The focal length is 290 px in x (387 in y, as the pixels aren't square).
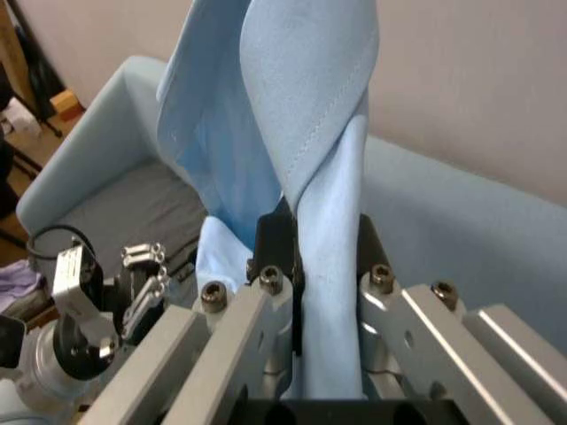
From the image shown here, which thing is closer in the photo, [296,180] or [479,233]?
[296,180]

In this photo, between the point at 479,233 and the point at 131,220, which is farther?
the point at 131,220

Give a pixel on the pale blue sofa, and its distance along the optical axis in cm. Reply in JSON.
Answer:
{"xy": [461, 213], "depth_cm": 55.5}

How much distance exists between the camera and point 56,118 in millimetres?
3017

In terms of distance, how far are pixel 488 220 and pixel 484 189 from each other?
51mm

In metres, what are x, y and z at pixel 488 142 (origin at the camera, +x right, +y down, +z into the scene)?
(0.402, -0.100, 0.553)

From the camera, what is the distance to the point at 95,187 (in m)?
1.364

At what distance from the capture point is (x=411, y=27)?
542 millimetres

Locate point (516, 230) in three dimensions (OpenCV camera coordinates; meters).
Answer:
(0.418, 0.026, 0.505)

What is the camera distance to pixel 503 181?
56.7 centimetres

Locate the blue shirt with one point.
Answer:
[306,98]

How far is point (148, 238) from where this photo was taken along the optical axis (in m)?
1.102

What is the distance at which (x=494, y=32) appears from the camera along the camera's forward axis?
0.468 meters

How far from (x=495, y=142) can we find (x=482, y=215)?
4.32 inches

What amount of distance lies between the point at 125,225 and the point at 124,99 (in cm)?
50.0

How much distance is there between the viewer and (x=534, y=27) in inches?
17.12

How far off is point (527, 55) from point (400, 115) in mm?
226

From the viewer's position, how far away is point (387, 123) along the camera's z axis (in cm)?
67.5

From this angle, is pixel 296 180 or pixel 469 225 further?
pixel 469 225
